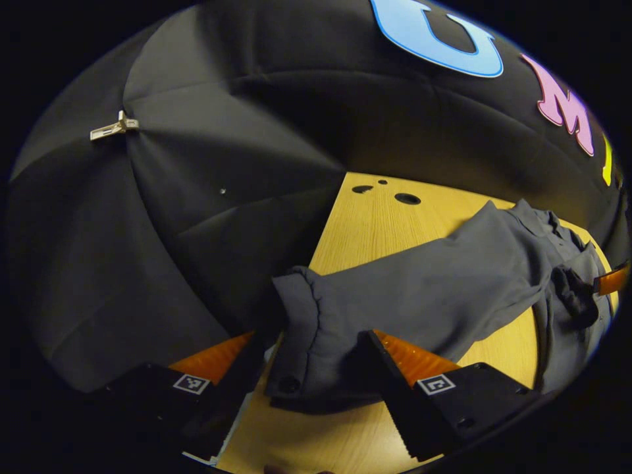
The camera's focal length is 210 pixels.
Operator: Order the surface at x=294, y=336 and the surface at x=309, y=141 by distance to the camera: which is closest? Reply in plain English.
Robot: Looks like the surface at x=294, y=336.
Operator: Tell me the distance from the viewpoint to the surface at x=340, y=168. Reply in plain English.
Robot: Depth: 494 millimeters.
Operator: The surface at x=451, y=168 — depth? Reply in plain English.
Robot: 405 millimeters, roughly.
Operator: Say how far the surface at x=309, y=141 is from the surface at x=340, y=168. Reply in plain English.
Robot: Close to 111 millimeters.
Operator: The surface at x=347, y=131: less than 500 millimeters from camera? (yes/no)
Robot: yes
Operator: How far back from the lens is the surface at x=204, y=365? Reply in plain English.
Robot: Roughly 79 millimeters.
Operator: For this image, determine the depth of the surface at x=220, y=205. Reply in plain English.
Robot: Estimated at 414 millimeters.
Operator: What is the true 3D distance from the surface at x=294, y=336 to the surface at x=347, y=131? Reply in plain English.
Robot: They're about 439 millimeters apart.
